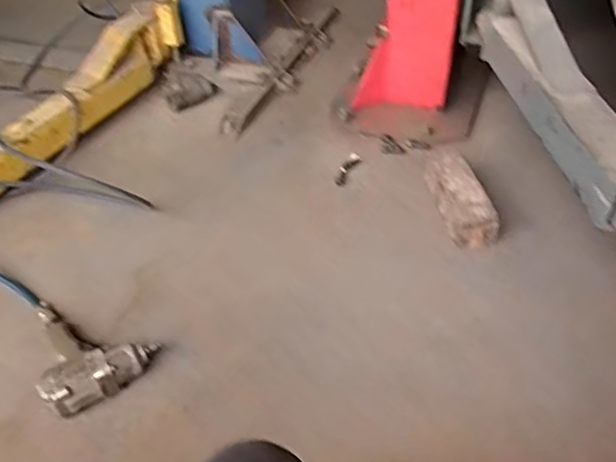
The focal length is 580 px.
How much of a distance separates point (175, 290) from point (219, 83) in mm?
784

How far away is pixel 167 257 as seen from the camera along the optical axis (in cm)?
122.9

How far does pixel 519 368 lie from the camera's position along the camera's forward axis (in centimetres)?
98.7

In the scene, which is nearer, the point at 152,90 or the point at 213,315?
the point at 213,315

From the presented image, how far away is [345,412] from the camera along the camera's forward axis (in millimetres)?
934

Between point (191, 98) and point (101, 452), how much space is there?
39.41 inches

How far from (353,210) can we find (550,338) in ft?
1.653

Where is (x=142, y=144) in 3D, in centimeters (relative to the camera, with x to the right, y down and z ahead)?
(-42.4, -22.1, 150.9)

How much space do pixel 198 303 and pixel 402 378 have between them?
1.357 ft

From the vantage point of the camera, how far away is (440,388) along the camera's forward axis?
0.945m

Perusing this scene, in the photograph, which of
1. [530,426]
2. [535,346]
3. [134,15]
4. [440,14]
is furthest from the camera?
[134,15]

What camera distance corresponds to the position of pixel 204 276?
1.159 metres

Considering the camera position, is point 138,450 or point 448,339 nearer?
point 138,450

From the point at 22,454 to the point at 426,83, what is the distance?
122.4cm

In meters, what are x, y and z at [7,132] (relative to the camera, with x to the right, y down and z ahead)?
(-0.688, -0.226, 1.372)

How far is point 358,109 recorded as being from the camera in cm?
155.4

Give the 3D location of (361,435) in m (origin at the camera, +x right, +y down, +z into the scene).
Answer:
(0.086, 0.325, 0.911)

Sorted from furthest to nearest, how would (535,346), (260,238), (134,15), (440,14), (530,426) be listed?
(134,15) > (440,14) > (260,238) > (535,346) > (530,426)

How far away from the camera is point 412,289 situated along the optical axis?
3.660 ft

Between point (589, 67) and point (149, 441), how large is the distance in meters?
1.407

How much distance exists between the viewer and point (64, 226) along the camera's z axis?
133.9cm

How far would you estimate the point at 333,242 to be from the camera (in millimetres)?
1215
